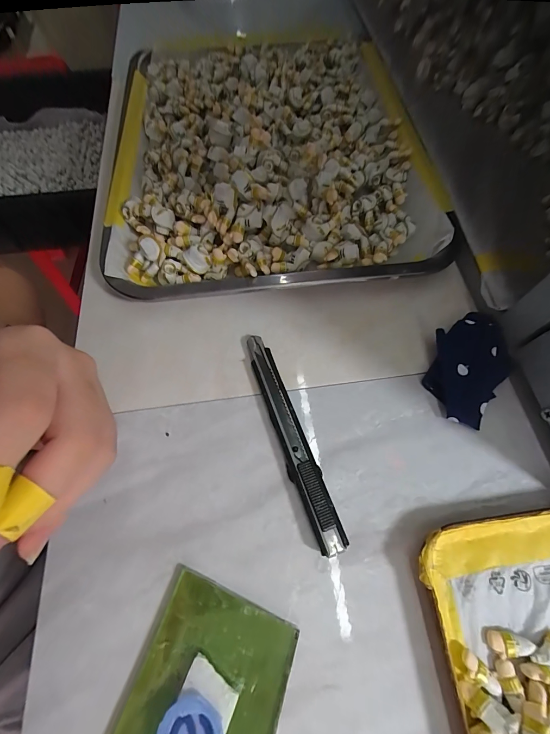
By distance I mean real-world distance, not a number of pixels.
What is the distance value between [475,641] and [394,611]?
0.037 m

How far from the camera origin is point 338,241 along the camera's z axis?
0.235 metres

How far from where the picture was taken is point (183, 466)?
18.9 centimetres

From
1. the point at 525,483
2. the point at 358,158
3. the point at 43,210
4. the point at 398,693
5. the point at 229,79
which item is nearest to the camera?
the point at 398,693

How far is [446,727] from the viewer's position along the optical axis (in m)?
0.140

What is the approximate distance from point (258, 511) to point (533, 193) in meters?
0.307

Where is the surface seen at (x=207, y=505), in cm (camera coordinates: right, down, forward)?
(-3.8, 7.8, 17.8)

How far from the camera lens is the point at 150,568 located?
16.7cm

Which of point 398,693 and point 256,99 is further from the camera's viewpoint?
point 256,99

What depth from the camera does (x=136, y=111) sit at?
306mm

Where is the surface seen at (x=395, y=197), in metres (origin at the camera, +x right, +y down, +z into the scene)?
(0.098, -0.138, 0.258)

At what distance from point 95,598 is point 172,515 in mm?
52

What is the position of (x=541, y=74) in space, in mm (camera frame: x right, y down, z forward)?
(240, -263, 286)

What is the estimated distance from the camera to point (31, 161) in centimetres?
68.9

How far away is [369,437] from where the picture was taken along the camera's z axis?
7.61 inches

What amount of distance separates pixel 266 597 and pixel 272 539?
1.03 inches

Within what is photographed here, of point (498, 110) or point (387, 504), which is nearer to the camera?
point (387, 504)

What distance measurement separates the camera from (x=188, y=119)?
0.940 ft

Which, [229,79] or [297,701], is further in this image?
[229,79]

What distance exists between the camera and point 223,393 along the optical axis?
8.15 inches

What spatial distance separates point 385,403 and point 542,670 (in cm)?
13.5

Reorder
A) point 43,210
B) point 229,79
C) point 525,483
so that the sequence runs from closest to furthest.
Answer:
point 525,483, point 229,79, point 43,210
